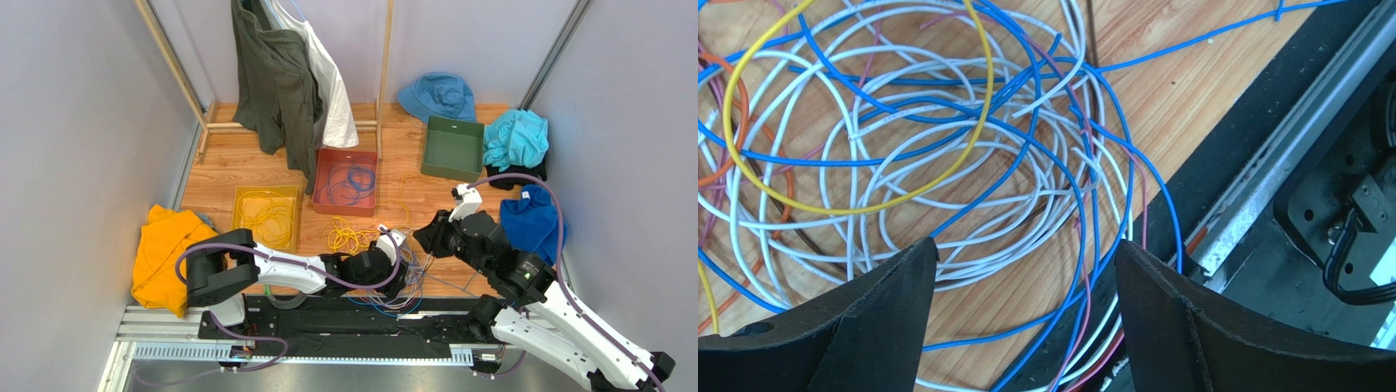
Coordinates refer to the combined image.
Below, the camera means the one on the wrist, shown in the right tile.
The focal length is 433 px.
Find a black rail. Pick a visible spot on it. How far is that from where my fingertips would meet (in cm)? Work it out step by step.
Where the fingertips would meet: pixel (1024, 253), depth ≈ 14.9 cm
Black rail: pixel (1284, 135), depth ≈ 22.9 cm
Ahead = object depth - fingertip depth = 22.9 - 14.9 = 8.0 cm
Right of the fingertips ≈ 13.8 cm
Down from the fingertips ≈ -5.3 cm
Straight-line distance = √(ahead² + right² + down²) = √(8.0² + 13.8² + (-5.3)²) = 16.8 cm
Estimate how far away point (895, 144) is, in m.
0.161
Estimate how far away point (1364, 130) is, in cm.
22.8
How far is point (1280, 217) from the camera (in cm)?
21.8
